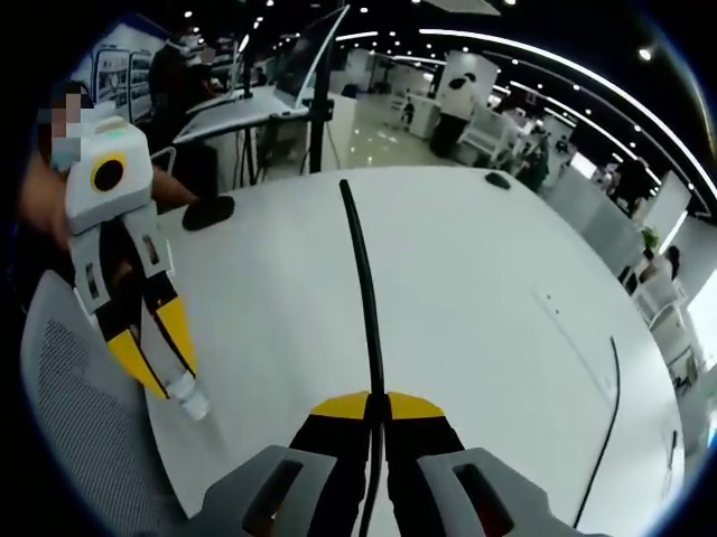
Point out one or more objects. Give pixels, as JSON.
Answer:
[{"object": "black cable", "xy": [364, 278]}]

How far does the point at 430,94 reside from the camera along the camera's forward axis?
384.3 cm

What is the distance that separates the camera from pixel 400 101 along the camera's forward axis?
343.6 cm

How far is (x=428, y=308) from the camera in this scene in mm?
294

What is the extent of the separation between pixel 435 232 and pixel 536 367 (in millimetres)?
283

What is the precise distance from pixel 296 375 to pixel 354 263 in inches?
6.62

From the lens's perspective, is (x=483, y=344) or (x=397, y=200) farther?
(x=397, y=200)

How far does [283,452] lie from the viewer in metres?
0.053

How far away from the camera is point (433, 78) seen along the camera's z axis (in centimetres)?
363.5

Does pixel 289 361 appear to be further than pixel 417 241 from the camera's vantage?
No

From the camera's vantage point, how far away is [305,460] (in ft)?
0.166

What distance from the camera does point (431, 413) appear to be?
0.079 metres

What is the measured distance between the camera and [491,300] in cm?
32.3

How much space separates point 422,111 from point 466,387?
414.8 cm

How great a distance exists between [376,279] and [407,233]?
12.1cm

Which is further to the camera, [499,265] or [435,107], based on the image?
[435,107]

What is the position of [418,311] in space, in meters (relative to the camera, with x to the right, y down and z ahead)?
(0.061, 0.042, 0.288)

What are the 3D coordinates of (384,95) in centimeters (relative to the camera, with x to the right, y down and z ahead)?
(34.8, -402.6, 410.2)
